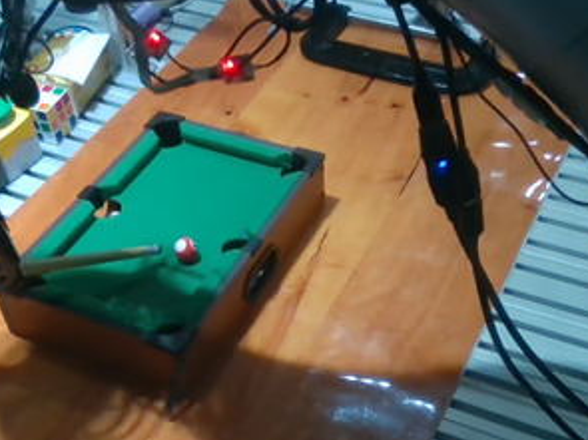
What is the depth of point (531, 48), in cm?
51.2
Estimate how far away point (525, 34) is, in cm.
50.4
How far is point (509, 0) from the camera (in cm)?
48.6
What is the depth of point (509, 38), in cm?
51.4
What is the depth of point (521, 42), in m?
0.512
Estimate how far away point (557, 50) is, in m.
0.503
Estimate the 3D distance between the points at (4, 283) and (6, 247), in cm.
7.4
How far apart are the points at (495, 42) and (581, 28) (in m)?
0.057
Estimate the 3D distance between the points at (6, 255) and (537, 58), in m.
0.523
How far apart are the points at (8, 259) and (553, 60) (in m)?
0.539
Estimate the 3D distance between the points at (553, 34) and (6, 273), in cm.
58.1
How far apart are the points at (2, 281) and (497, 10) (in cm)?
56.9
